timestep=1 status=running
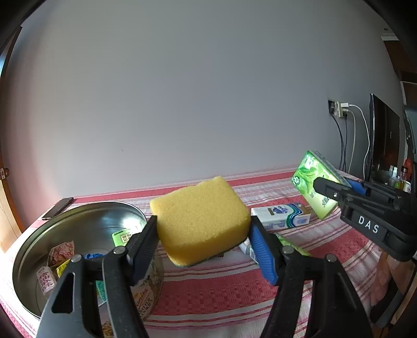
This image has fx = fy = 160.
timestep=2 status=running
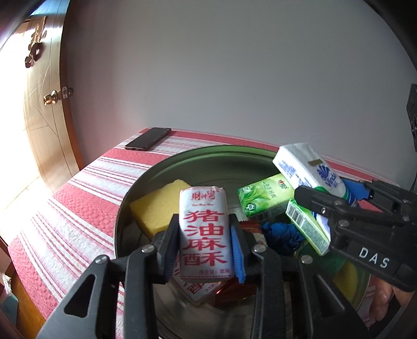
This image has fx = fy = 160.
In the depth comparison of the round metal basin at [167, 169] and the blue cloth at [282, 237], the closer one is the blue cloth.
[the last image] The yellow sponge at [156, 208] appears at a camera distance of 137 millimetres.
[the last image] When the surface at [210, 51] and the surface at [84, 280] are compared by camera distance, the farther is the surface at [210, 51].
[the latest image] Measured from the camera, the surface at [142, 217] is 127 millimetres away.
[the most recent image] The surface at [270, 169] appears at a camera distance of 234 millimetres.
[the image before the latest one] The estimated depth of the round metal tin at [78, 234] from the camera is 227 millimetres.
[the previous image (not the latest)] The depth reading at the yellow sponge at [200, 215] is 108 millimetres.
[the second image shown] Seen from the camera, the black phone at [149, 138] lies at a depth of 414 millimetres.
